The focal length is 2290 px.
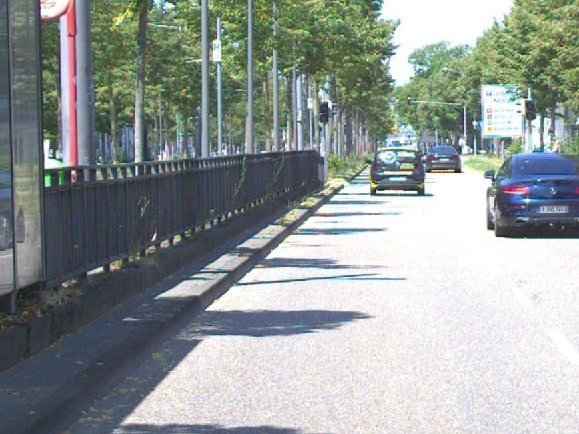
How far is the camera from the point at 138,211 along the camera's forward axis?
68.8 ft

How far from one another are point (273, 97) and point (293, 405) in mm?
34614

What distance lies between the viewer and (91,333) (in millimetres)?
16652

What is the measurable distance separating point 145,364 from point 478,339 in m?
3.85

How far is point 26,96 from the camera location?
15.2 metres

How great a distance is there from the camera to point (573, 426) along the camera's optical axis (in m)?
12.7

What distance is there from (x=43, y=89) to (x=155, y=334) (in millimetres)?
2242

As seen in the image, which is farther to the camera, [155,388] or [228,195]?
[228,195]

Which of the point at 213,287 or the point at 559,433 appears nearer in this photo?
the point at 559,433

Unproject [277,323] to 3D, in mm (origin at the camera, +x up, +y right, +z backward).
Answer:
(-918, -106, -19818)

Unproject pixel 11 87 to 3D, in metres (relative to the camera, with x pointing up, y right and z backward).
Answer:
(0.82, -1.76, -14.56)

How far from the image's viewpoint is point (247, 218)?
34.7 meters

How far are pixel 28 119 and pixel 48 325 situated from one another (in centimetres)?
135

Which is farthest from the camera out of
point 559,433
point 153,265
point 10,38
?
point 153,265

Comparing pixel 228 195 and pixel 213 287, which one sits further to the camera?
pixel 228 195

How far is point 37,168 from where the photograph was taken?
15545mm

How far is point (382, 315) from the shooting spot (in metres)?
20.6

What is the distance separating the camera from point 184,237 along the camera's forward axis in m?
25.1

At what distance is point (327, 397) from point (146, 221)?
298 inches

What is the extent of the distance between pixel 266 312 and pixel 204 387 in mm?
6348

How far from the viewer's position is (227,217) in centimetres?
3053

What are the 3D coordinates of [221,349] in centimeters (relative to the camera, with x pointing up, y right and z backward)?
(-100, -51, -1744)

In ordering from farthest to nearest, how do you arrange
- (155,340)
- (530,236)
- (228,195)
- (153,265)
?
(530,236)
(228,195)
(153,265)
(155,340)
